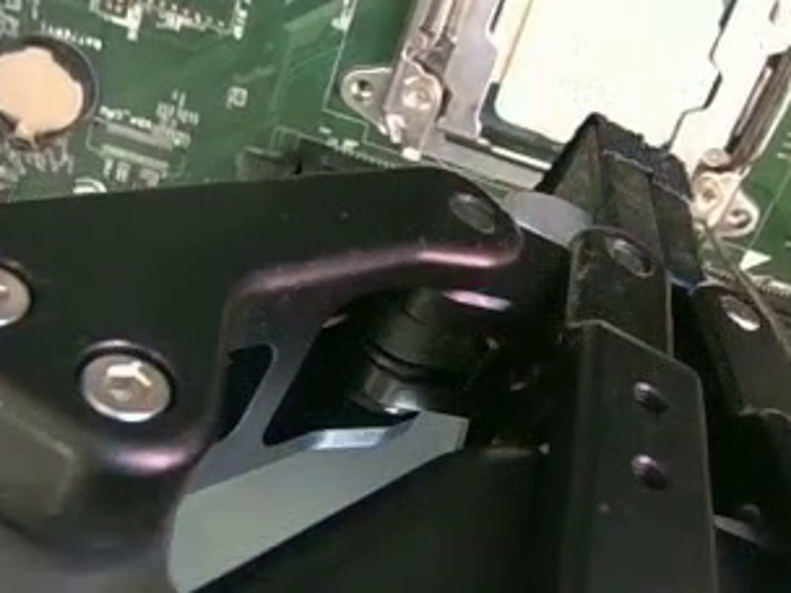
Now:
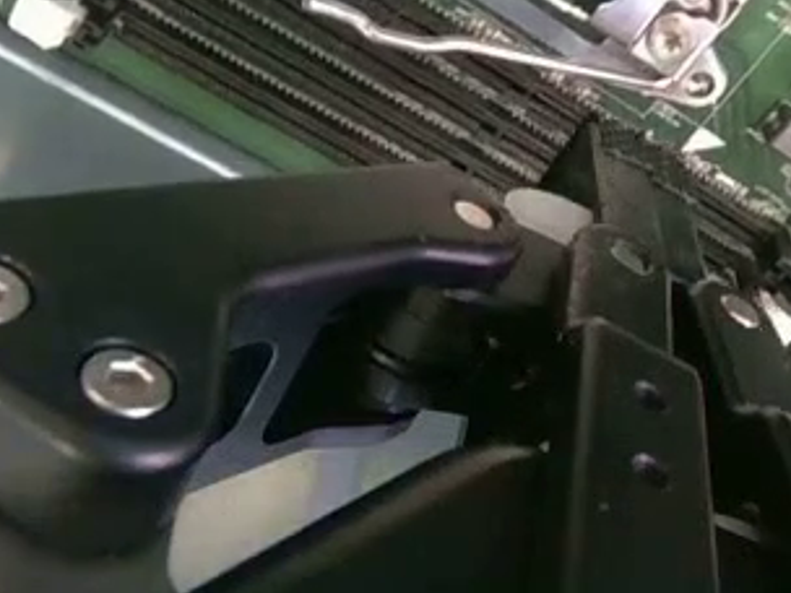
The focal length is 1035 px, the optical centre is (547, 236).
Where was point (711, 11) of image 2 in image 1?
[732, 165]
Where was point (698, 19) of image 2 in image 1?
[723, 173]
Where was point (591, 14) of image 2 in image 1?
hidden
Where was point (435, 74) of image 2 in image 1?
hidden
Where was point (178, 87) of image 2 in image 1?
hidden
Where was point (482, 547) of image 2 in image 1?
on the gripper
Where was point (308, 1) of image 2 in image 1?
hidden
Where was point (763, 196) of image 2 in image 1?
out of view
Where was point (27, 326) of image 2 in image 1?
on the gripper
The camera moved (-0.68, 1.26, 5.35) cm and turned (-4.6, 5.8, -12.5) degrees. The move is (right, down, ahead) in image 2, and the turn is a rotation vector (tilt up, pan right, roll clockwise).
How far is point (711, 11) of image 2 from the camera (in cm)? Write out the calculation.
Same point in image 1: (732, 165)
Lens distortion: small
Corrected for the turn = (732, 165) rotated by (4.6, -5.8, 12.5) degrees = (647, 113)
Disparity in y = 113 - 11 = 102 px
Pixels from centre = 113 - 236 = -123 px
Depth = (focal length * move down - pixels from centre * move ahead) / disparity = (1035 * 1.26 - (-123) * 5.35) / 102 = (1304.1 - (-658.05)) / 102 = 1962.15 / 102 = 19.2 cm
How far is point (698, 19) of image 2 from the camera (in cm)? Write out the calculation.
Same point in image 1: (723, 173)
Lens distortion: small
Corrected for the turn = (723, 173) rotated by (4.6, -5.8, 12.5) degrees = (637, 119)
Disparity in y = 119 - 19 = 100 px
Pixels from centre = 119 - 236 = -117 px
Depth = (focal length * move down - pixels from centre * move ahead) / disparity = (1035 * 1.26 - (-117) * 5.35) / 100 = (1304.1 - (-625.95)) / 100 = 1930.05 / 100 = 19.3 cm
